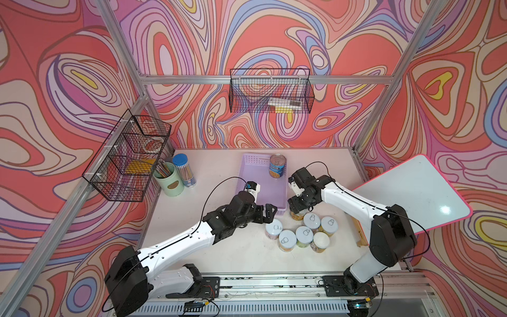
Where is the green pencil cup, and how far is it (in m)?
(165, 174), 0.934 m
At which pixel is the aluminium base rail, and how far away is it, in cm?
(274, 295), 74.4 cm
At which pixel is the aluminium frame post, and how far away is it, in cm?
(431, 16), 71.4 cm
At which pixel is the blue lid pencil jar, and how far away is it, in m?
(180, 161), 0.911 m
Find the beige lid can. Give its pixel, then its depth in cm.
(321, 240), 80.3 cm
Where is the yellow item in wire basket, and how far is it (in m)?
(135, 166), 0.728 m
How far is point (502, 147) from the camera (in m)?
0.53
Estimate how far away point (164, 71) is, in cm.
90.0
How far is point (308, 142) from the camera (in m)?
1.25
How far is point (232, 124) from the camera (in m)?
1.12
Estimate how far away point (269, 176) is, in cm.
109.5
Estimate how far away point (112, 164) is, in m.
0.71
